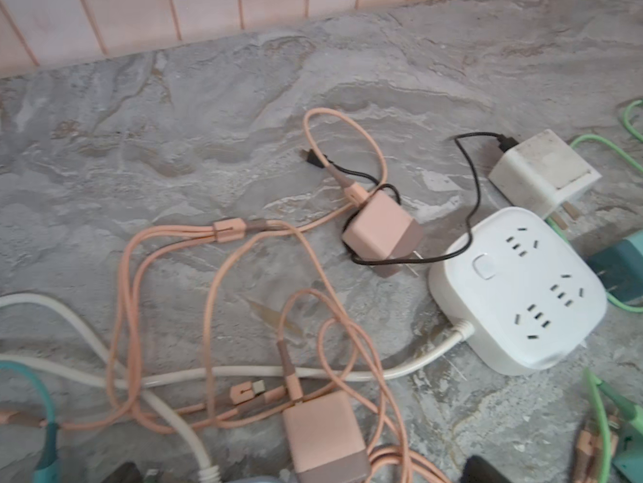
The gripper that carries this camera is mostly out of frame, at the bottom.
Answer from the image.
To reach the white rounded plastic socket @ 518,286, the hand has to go right.
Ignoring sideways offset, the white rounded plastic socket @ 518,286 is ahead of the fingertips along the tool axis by 5.4 inches.
